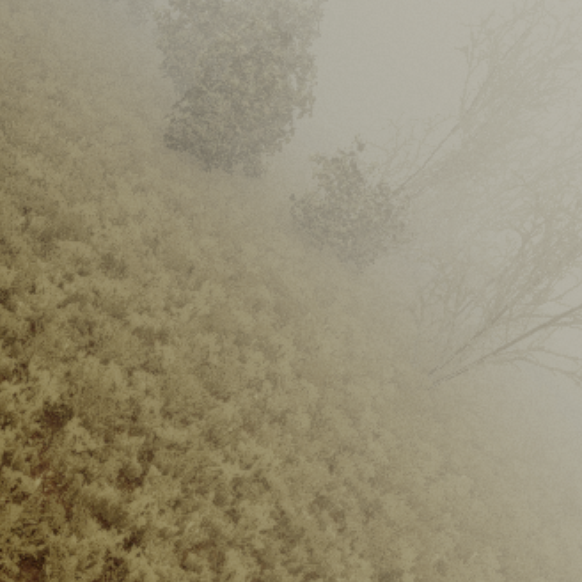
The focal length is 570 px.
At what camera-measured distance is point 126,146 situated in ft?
47.0

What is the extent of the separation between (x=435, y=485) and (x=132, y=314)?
712cm

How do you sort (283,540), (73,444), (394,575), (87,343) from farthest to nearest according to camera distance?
(394,575) > (87,343) > (283,540) > (73,444)

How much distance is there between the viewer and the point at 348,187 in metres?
20.4

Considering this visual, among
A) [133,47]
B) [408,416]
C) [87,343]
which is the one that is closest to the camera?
[87,343]

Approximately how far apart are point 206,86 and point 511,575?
15.0 metres

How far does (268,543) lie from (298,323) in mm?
6423

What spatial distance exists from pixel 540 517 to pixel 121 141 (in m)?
15.0

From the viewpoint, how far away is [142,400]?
749cm

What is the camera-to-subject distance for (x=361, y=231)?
825 inches

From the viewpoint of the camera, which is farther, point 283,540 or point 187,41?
point 187,41

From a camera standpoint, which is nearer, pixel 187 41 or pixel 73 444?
pixel 73 444

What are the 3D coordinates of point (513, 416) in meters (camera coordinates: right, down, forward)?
(8.01, 4.61, 21.98)

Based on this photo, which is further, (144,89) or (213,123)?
(144,89)

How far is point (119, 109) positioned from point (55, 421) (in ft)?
41.0

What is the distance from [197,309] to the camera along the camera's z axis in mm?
10628

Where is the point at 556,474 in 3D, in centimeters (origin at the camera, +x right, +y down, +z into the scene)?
(854, 604, 1980)

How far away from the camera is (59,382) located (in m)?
6.39

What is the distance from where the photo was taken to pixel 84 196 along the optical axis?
1066 cm

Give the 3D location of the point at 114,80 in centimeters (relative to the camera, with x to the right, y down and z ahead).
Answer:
(-655, -773, 2030)

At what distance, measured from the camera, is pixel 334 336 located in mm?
14530

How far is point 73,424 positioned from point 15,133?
7099 mm

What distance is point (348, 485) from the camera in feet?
33.0
